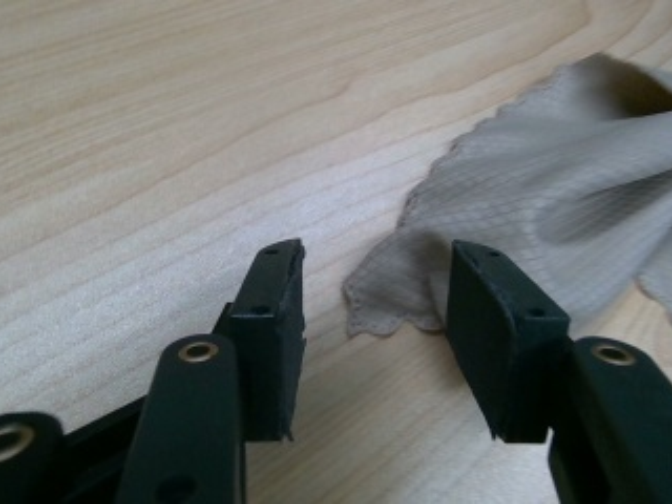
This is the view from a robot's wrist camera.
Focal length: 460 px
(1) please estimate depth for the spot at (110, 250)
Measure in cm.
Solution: 12.2 centimetres
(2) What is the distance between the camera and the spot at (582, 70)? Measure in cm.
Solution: 18.4 centimetres
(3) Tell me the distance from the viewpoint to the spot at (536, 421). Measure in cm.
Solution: 7.5 centimetres
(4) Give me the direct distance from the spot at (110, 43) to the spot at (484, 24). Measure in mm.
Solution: 145 millimetres
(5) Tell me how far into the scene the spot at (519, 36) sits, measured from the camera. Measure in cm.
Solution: 19.1 centimetres
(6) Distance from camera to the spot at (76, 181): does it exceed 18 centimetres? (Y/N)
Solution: N
